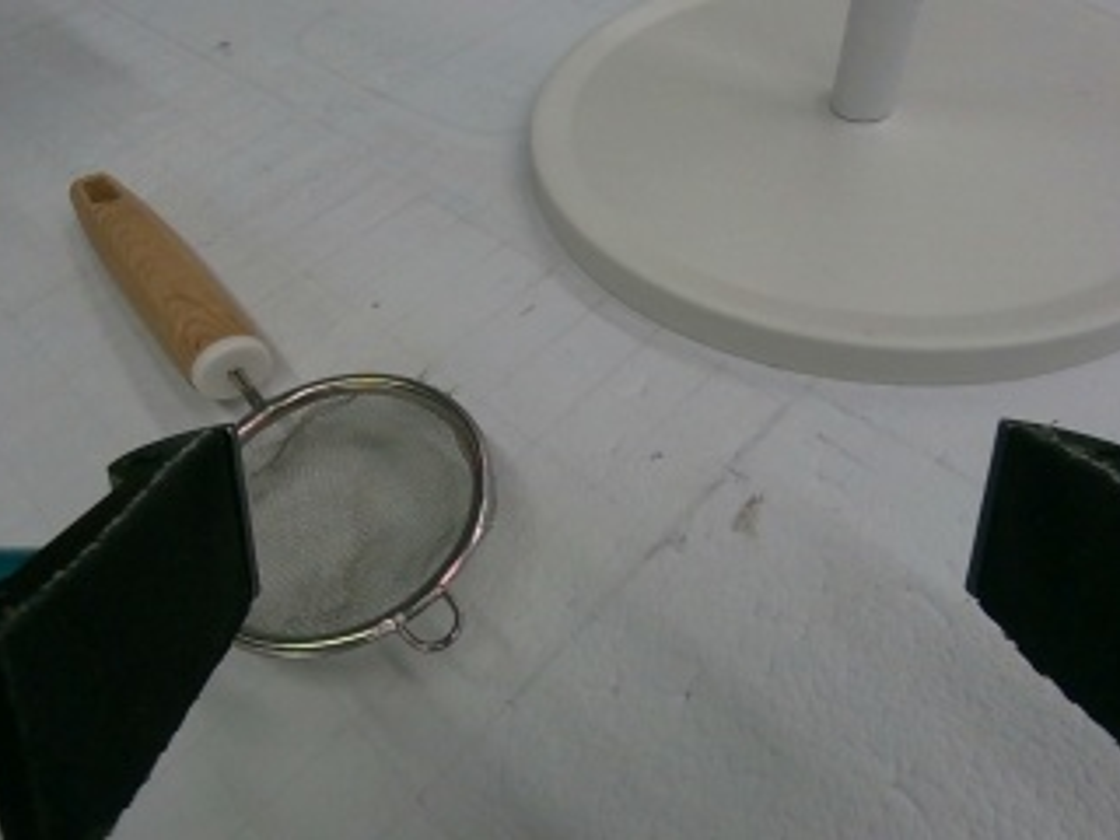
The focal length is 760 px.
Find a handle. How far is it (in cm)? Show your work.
Position in the image: (190, 313)
Edge pixels: (135, 309), (197, 258)
Span in pixels = sqrt((197 - 135)^2 + (309 - 258)^2) = 80 px
Real span: about 2.2 cm
Distance = focal length * real span / span in pixels = 760 * 2.2 / 80 = 20.9 cm
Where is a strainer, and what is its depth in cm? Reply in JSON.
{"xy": [365, 453], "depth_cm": 18.5}
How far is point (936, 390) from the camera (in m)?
0.178
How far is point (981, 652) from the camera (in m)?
0.140
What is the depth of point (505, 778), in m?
0.135
